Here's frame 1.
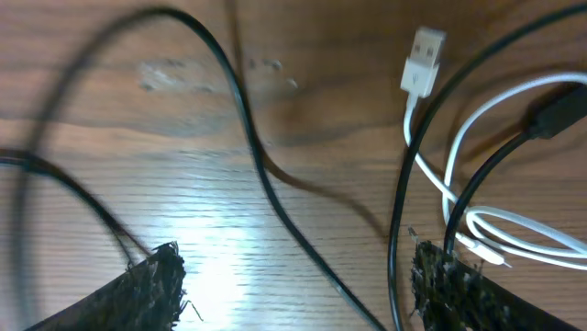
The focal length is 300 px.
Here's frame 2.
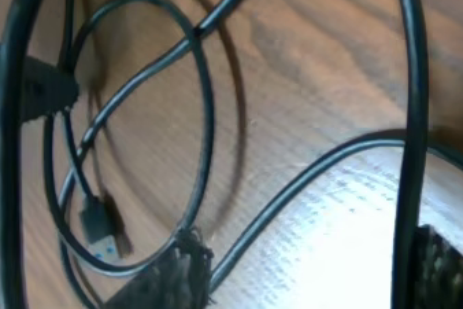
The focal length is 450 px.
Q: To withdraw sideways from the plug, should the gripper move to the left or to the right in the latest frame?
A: right
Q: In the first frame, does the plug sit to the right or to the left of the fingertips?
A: right
